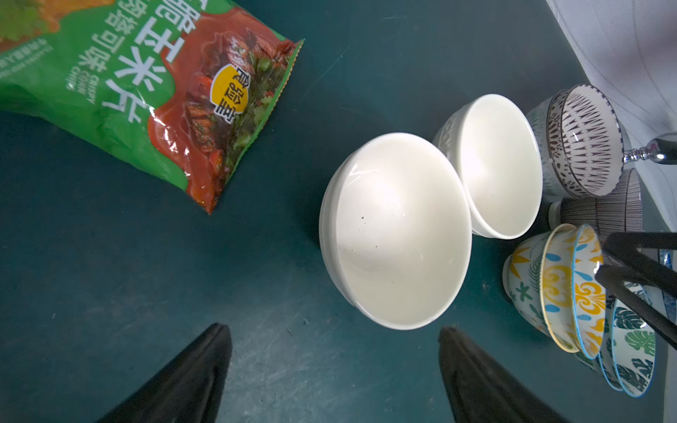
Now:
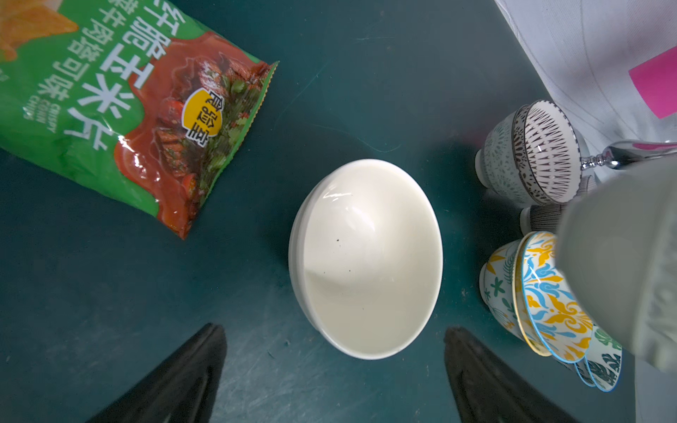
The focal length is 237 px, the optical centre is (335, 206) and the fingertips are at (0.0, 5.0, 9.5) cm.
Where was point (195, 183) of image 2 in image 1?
[221, 160]
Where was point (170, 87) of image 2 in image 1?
[199, 62]
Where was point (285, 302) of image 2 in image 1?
[305, 282]
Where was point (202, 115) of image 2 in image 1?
[229, 91]
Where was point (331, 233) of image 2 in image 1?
[357, 210]
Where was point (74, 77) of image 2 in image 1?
[111, 49]
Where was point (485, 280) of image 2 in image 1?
[508, 272]
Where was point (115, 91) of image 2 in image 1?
[149, 64]
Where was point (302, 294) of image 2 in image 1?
[334, 266]
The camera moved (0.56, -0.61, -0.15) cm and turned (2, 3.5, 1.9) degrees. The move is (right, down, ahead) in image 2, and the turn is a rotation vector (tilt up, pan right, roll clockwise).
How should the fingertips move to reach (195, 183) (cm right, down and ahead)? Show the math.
In image 1: (221, 160)
Lens distortion: small, but non-square pixels can throw off triangulation
Estimated depth ~ 13.9 cm
Right of the camera = (x - centre x) * depth / focal length = (195 - 335) * 13.9 / 237 = -8.2 cm
Down from the camera = (y - centre y) * depth / focal length = (183 - 206) * 13.9 / 237 = -1.3 cm
From the fingertips = (right, down, depth) - fingertips = (-8.2, -1.3, 13.9) - (0.0, 5.0, 9.5) = (-8.2, -6.3, 4.4) cm
Between the fingers? no
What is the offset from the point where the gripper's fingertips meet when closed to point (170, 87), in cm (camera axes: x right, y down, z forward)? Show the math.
In image 1: (199, 62)
Lens distortion: small, but non-square pixels can throw off triangulation
Estimated depth ~ 13.4 cm
Right of the camera ~ -9.3 cm
Down from the camera ~ -6.3 cm
From the fingertips = (right, down, depth) - fingertips = (-9.3, -6.3, 13.4) - (0.0, 5.0, 9.5) = (-9.3, -11.3, 3.9) cm
Between the fingers? no
